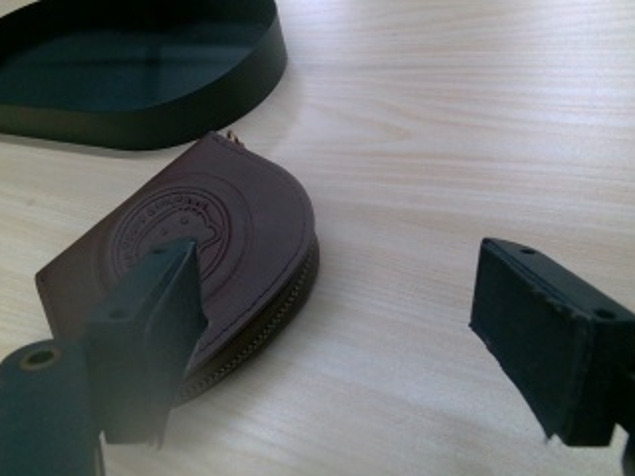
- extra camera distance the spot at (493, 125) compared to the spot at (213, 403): 6.2cm.
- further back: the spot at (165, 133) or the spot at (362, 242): The spot at (165, 133).
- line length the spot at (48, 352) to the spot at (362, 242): 13.9cm.
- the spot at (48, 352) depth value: 6.4cm.
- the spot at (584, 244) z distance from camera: 17.0cm.
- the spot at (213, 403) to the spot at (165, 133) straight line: 16.1cm.
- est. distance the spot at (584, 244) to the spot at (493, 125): 7.7cm.
